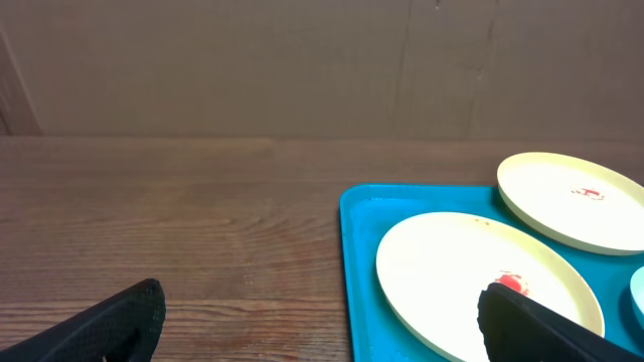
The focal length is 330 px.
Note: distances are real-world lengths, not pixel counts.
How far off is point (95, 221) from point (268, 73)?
1.129ft

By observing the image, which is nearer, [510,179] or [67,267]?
[67,267]

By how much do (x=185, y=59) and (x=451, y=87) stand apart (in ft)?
1.532

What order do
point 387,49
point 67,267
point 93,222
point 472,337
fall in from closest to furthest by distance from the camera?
point 472,337, point 67,267, point 93,222, point 387,49

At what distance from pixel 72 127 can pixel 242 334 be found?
56.7 centimetres

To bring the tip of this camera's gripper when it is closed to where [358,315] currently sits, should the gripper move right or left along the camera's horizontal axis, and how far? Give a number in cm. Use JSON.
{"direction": "right", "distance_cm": 3.0}

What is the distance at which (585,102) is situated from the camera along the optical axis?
61.5cm

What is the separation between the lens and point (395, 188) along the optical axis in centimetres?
43.6

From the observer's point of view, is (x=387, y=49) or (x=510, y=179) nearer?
(x=510, y=179)

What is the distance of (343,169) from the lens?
50.8cm

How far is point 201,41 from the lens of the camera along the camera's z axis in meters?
0.534

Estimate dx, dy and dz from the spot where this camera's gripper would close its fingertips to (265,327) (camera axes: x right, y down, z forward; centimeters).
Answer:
(-4.8, 8.7, 17.4)

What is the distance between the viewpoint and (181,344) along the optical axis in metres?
0.255

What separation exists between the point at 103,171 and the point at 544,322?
1.851ft

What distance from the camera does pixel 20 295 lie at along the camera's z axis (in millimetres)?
291

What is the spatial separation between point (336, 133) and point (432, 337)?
1.417ft

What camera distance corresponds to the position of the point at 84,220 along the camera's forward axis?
383 mm

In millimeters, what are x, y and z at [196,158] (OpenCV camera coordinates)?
(-206, -38, 528)

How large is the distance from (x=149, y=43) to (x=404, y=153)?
0.462 meters

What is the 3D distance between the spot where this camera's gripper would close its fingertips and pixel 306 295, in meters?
0.216

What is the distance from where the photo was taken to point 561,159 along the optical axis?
468mm

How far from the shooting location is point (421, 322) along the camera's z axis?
0.897ft

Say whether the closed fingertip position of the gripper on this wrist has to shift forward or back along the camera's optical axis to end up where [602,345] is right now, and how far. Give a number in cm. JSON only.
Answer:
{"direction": "back", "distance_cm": 3.4}

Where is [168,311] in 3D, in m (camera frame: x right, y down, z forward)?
(-0.135, 0.112, 0.281)

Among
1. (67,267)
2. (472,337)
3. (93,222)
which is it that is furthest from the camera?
(93,222)

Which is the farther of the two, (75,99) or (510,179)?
(75,99)

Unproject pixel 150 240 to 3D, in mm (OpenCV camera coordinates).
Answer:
(-191, 65, 357)
